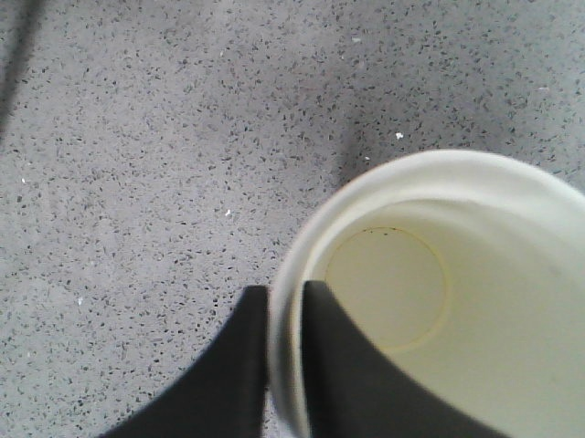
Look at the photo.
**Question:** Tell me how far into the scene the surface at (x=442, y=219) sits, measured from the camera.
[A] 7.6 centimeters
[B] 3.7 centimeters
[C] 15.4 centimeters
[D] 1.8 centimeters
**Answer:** [C]

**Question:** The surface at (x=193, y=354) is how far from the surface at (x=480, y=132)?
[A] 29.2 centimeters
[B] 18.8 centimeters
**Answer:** [B]

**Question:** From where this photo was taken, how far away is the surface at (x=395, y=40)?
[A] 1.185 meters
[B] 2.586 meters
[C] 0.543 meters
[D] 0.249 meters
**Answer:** [D]

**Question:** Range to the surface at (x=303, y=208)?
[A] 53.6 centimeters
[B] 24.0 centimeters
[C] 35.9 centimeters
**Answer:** [B]

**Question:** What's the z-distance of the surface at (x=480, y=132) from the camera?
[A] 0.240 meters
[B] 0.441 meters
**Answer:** [A]

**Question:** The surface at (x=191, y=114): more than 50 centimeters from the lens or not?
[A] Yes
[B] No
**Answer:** [B]

